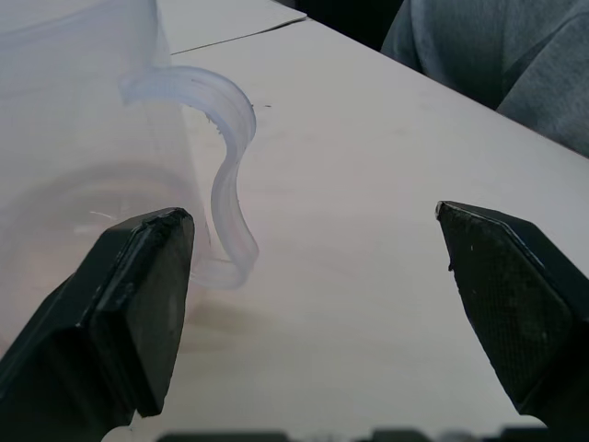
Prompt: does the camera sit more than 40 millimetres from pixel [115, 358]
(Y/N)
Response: Y

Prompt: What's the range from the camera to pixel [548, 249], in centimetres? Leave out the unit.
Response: 6.6

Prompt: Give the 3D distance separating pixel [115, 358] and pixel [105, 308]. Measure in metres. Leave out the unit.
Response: 0.010

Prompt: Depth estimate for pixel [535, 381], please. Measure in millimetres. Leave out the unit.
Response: 63

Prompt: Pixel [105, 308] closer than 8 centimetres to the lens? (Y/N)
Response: Y

